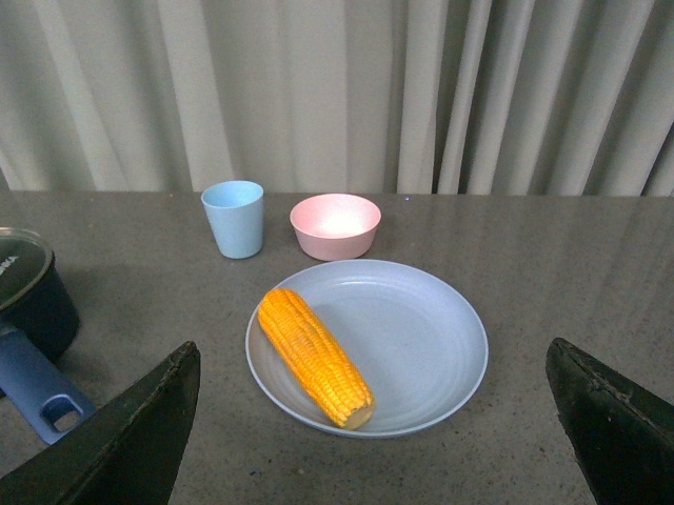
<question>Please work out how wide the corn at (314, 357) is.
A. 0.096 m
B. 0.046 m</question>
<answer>B</answer>
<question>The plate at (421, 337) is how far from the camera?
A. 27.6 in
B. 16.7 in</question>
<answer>B</answer>
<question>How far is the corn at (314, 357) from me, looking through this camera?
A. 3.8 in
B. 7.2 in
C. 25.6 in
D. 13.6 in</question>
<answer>D</answer>
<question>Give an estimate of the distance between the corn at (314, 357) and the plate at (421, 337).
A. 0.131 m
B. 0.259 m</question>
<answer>A</answer>
